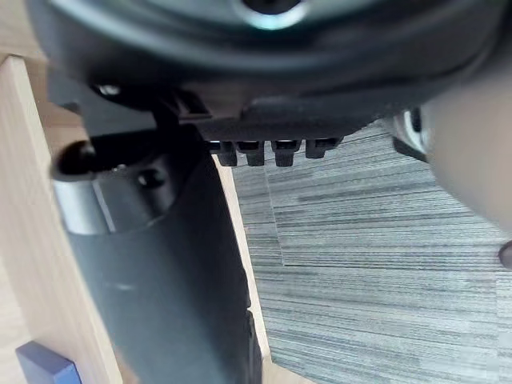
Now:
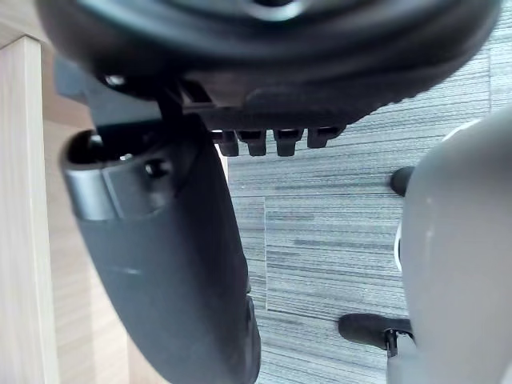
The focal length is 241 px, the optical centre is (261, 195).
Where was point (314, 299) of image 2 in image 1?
[324, 250]
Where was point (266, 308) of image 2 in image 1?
[283, 264]
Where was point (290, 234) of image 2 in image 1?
[293, 193]
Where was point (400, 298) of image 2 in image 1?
[406, 237]
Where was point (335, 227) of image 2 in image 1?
[334, 179]
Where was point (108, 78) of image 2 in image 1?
on the gripper
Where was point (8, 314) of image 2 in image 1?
[55, 285]
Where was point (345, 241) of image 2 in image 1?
[345, 190]
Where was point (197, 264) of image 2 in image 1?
on the gripper
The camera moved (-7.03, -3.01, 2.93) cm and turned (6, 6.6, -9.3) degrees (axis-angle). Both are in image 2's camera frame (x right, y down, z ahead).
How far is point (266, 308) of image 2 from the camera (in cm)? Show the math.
Same point in image 1: (283, 264)
Lens distortion: small
Corrected for the turn = (283, 264) rotated by (-6, -6.6, 9.3) degrees = (242, 293)
Disparity in x = 242 - 266 = -24 px
Pixels from centre = 242 - 261 = -19 px
Depth = (focal length * move right - pixels from centre * move ahead) / disparity = (241 * (-7.03) - (-19) * 2.93) / (-24) = (-1694.23 - (-55.67)) / (-24) = -1638.56 / (-24) = 68.3 cm
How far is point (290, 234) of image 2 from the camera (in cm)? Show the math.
Same point in image 1: (293, 193)
Lens distortion: small
Corrected for the turn = (293, 193) rotated by (-6, -6.6, 9.3) degrees = (263, 221)
Disparity in x = 263 - 290 = -27 px
Pixels from centre = 263 - 261 = 2 px
Depth = (focal length * move right - pixels from centre * move ahead) / disparity = (241 * (-7.03) - 2 * 2.93) / (-27) = (-1694.23 - 5.86) / (-27) = -1700.09 / (-27) = 63.0 cm
